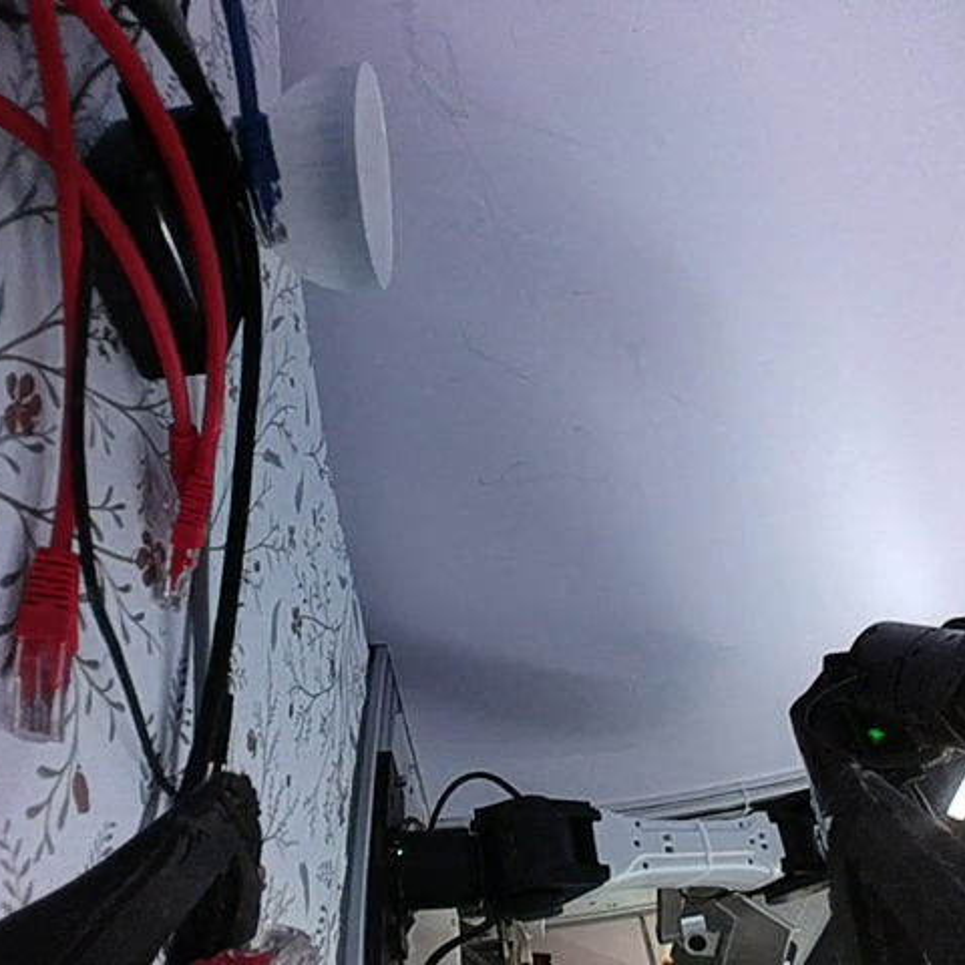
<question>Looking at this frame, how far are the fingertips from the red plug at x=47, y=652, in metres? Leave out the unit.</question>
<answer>0.111</answer>
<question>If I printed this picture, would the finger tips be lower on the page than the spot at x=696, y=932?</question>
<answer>no</answer>
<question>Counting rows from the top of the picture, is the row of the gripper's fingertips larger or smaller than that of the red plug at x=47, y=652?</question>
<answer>larger</answer>
